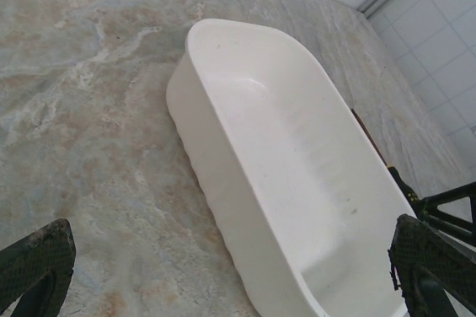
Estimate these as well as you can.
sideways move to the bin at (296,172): right 6.5 centimetres
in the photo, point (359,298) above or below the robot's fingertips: below
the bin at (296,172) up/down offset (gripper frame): down 11.9 centimetres
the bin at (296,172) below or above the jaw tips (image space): above
